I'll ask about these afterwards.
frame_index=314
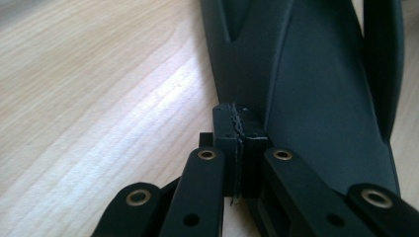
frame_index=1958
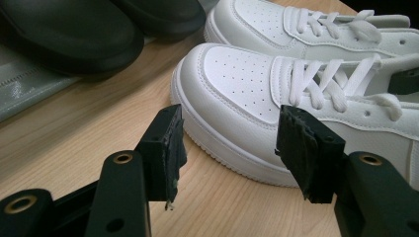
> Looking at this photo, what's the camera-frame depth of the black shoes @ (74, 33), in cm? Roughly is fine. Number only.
17
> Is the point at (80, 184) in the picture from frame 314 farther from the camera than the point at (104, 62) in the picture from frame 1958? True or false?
false
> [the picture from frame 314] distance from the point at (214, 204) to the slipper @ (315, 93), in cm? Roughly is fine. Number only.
11
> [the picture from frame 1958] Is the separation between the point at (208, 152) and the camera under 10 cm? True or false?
false
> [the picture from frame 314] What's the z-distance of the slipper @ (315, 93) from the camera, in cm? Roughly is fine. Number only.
14
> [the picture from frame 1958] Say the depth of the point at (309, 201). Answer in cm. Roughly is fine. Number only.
19
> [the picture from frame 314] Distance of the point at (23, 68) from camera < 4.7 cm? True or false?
false
